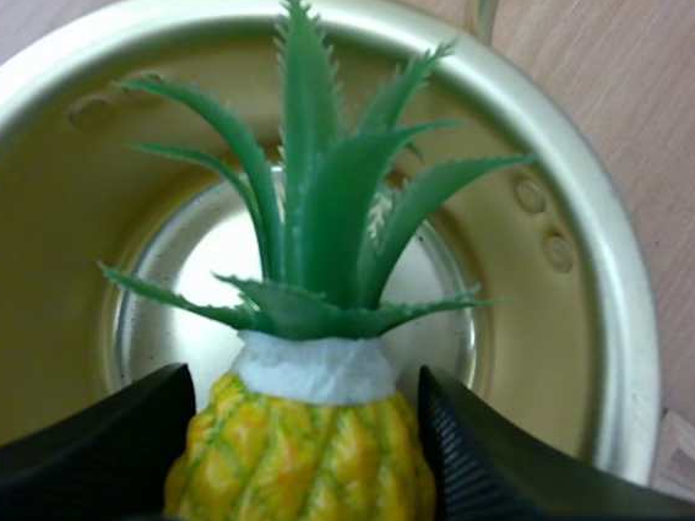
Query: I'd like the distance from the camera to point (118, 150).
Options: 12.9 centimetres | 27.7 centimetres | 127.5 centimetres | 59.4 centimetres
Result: 12.9 centimetres
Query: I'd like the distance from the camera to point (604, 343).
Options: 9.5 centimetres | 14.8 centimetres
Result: 9.5 centimetres
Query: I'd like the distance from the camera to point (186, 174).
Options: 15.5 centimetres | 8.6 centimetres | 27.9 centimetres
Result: 15.5 centimetres
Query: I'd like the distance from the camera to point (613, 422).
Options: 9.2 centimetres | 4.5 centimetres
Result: 9.2 centimetres
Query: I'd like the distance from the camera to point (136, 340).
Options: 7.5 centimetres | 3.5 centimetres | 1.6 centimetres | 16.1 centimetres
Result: 16.1 centimetres
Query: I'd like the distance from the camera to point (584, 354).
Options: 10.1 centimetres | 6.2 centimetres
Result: 10.1 centimetres
